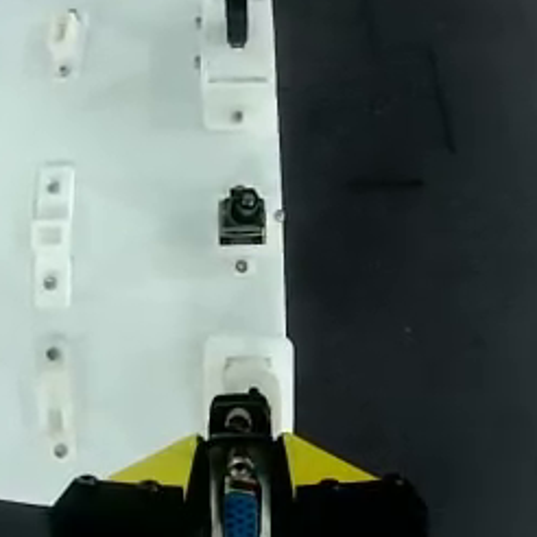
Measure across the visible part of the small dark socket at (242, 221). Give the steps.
Real size ≈ 2.0 cm
Edges: (242, 186), (242, 243)
Size in the image = 243 − 186 = 57 px
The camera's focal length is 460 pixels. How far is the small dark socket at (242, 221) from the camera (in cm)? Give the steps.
Depth = focal length × real size / size in the image = 460 × 2.0 / 57 = 16.1 cm
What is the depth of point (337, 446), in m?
0.192
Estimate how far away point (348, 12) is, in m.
0.203
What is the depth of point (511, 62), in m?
0.209
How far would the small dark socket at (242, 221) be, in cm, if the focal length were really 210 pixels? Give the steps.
Depth = focal length × real size / size in the image = 210 × 2.0 / 57 = 7.4 cm
